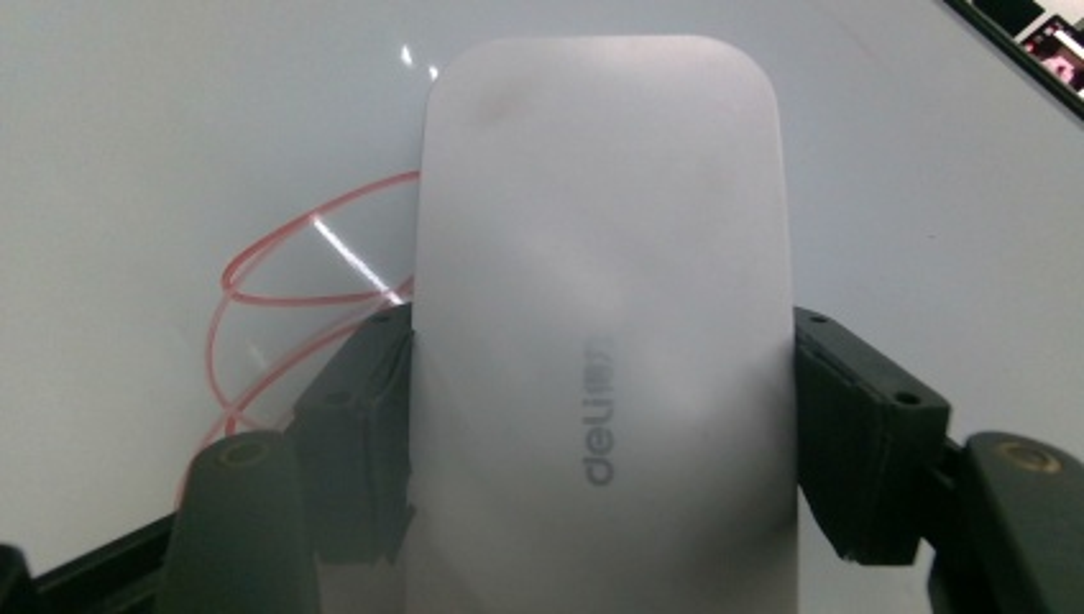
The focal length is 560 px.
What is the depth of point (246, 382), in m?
0.118
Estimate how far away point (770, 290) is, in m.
0.086
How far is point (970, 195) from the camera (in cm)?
12.2
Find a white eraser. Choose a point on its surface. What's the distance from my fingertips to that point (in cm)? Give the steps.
Where the fingertips would meet: pixel (585, 339), depth ≈ 11.2 cm
White eraser: pixel (604, 492), depth ≈ 8.2 cm
Ahead = object depth - fingertip depth = 8.2 - 11.2 = -3.0 cm
Right of the fingertips ≈ 0.1 cm
Down from the fingertips ≈ 2.1 cm
Total distance = √(ahead² + right² + down²) = √((-3.0)² + 0.1² + 2.1²) = 3.7 cm
